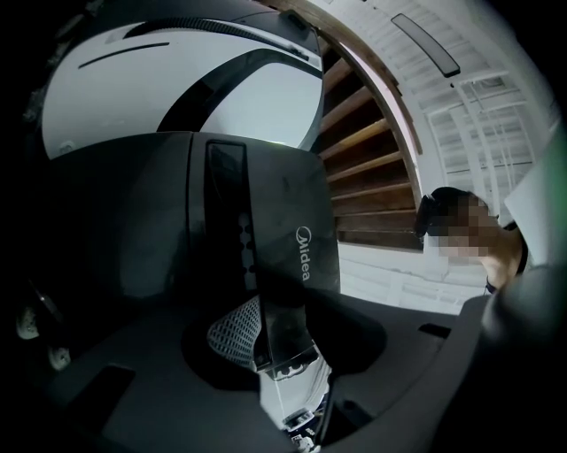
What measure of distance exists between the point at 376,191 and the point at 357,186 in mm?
216

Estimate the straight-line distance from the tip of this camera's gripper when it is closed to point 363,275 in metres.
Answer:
2.373

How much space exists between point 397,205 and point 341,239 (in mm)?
1178

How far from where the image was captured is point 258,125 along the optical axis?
30.0cm

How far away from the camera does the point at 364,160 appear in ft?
3.671

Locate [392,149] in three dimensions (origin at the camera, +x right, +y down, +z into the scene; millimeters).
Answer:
(914, -613, 859)

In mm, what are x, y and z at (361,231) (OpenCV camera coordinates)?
(1076, 131, 1720)

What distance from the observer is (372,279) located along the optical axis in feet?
5.850

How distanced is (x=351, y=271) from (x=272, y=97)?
2.511 meters

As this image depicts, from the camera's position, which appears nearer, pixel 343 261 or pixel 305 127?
pixel 305 127

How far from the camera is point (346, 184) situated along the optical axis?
4.978 feet

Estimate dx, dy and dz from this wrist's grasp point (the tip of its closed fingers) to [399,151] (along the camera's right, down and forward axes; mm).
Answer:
(928, -626, 706)

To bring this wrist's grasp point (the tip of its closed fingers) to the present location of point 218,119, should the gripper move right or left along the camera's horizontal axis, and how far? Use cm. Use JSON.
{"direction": "left", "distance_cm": 15.4}

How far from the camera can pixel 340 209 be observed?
1825 millimetres

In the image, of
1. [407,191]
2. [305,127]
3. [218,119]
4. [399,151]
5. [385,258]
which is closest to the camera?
[218,119]

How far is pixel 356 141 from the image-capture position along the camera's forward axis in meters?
1.092

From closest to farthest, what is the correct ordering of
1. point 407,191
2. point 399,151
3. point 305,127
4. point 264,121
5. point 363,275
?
point 264,121 < point 305,127 < point 399,151 < point 407,191 < point 363,275

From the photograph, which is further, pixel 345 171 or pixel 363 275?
pixel 363 275

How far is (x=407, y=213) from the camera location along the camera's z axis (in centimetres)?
116.4

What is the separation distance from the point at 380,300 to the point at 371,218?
125.3cm

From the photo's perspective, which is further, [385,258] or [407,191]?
[385,258]

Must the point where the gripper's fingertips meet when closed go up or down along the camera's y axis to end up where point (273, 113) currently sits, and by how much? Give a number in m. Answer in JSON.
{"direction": "up", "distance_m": 0.341}

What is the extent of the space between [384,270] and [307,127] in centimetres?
184.2

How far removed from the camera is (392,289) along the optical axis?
4.340ft

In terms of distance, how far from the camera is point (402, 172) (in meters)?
0.940

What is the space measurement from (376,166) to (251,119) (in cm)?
135.7

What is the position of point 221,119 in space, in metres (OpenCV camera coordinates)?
(-0.140, -0.232, 0.245)
